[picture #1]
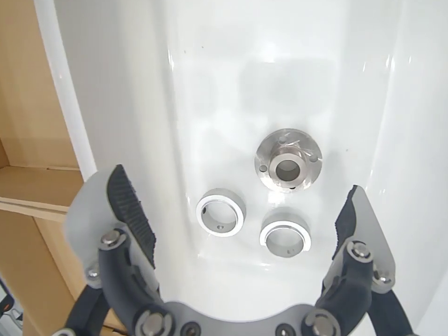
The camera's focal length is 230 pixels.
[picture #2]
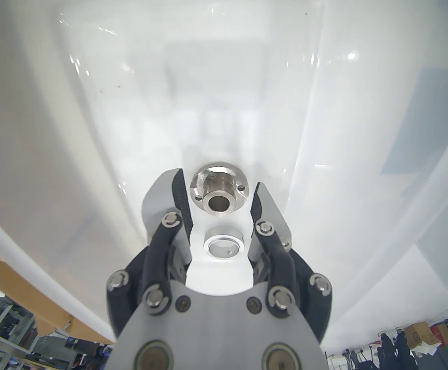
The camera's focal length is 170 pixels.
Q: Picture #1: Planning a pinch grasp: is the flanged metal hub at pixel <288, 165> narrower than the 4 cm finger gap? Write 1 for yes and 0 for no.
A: 0
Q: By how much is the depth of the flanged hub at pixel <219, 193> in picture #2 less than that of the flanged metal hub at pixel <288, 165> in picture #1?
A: 3.9 cm
